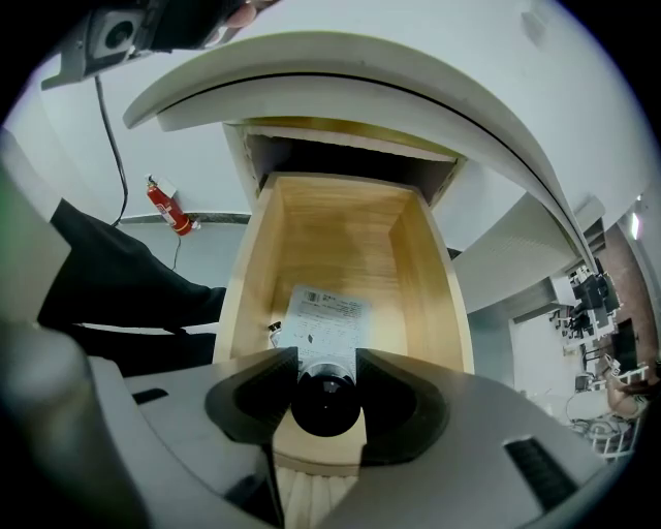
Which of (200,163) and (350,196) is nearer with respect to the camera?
(350,196)

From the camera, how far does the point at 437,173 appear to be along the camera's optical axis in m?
0.168

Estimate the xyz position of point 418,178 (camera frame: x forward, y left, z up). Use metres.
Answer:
(0.208, -0.146, 0.149)

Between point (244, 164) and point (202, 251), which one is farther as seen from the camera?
point (202, 251)

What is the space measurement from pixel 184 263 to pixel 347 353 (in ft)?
3.740

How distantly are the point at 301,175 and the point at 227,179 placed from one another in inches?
30.15

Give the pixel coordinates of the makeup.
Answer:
(329,402)

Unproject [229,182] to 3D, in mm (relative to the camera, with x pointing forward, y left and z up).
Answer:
(687, 519, 472)

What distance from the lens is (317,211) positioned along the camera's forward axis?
0.795 feet

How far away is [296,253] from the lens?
0.814ft

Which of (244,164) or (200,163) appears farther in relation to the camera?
(200,163)

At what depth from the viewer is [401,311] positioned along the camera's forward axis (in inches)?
8.60

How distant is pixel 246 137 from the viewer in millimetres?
125

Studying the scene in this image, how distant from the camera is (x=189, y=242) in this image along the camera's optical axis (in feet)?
2.842

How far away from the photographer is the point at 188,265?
802 millimetres

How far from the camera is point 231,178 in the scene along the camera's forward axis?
26.30 inches

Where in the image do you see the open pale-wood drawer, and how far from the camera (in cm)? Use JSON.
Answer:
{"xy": [331, 238], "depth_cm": 26.4}

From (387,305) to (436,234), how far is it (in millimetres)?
119

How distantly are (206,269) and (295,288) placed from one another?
90.4 cm
